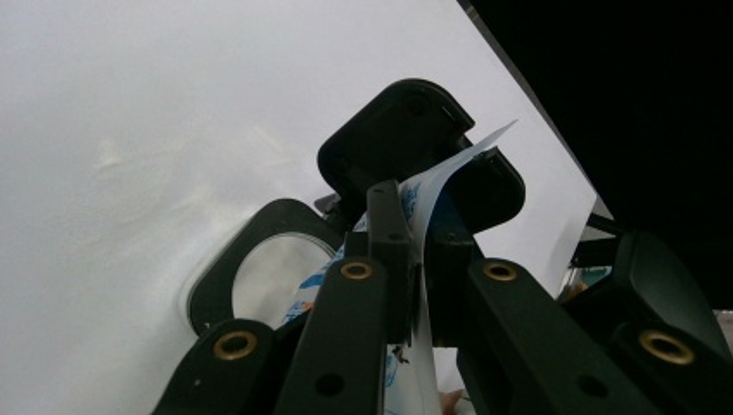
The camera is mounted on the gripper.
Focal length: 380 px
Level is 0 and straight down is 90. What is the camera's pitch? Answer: approx. 57 deg
